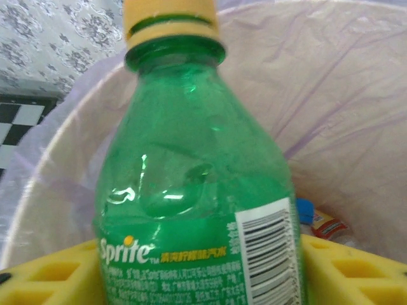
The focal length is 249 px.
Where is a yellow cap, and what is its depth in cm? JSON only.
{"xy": [170, 10], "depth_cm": 7.3}
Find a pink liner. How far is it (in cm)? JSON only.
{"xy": [343, 95], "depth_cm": 17.9}
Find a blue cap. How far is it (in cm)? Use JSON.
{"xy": [305, 210], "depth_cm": 22.2}
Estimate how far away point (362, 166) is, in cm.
22.2
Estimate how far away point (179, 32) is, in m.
0.07
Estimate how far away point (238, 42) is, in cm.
14.1
